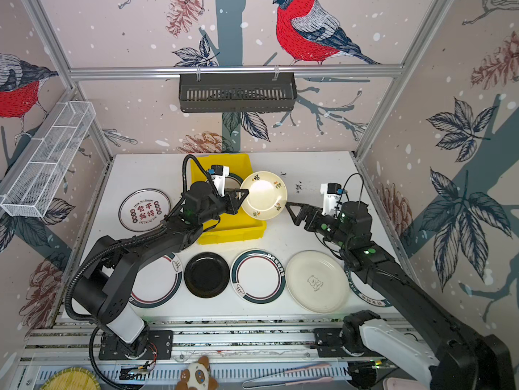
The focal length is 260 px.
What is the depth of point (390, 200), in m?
1.057
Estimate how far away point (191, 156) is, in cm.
70.3
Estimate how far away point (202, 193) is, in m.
0.669
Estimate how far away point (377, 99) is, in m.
1.080
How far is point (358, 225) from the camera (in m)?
0.597
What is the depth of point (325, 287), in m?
0.848
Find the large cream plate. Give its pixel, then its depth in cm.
(317, 280), 86.3 cm
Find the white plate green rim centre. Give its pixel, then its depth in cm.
(257, 276), 86.5 cm
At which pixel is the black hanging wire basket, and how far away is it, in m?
(210, 92), 0.976 m
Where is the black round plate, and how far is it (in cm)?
(206, 274), 86.5 cm
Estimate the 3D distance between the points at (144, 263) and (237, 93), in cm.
79.4
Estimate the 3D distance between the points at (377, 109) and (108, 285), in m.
1.169
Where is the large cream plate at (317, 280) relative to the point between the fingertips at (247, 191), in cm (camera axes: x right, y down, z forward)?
23.2, 29.2, 3.0
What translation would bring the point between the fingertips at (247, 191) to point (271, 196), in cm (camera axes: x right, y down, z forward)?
7.4, 1.5, 0.1
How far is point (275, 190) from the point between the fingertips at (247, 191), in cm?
8.9
